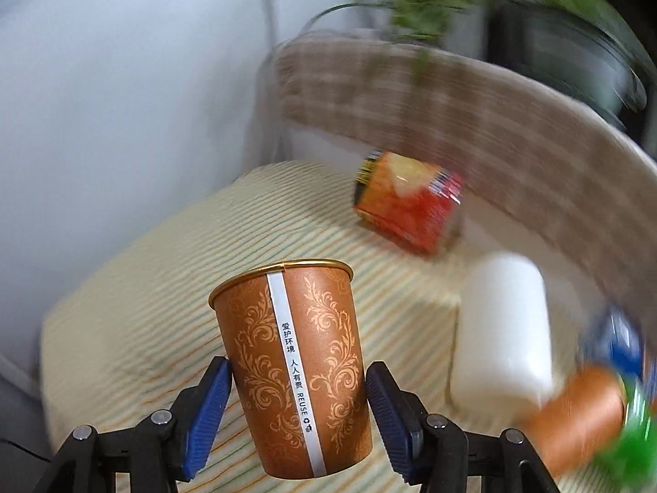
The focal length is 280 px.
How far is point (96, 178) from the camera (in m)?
0.291
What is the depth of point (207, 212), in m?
0.335
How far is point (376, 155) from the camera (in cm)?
24.5
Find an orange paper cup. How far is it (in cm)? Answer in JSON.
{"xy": [284, 317], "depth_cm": 9.7}
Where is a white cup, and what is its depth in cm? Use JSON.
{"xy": [502, 363], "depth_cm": 11.7}
